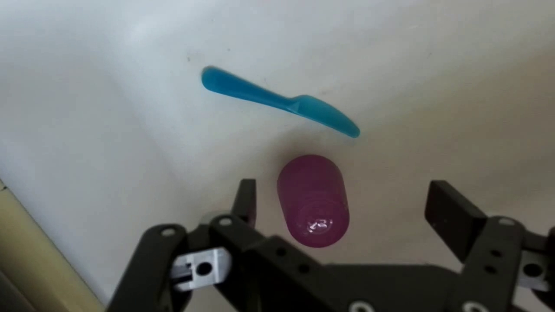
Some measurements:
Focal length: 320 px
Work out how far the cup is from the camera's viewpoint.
Around 29.1 centimeters
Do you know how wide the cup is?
Around 6.3 centimeters
